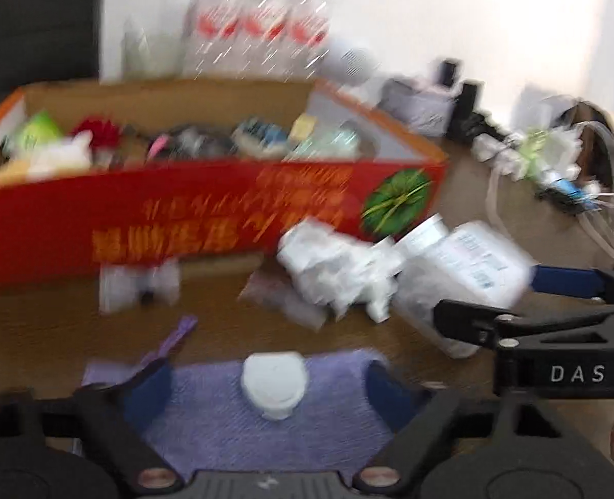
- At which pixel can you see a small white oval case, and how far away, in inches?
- <274, 384>, 6.0 in
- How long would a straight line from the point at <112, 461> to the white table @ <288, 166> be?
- This photo doesn't show any white table.
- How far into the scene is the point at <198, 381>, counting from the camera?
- 6.0 in
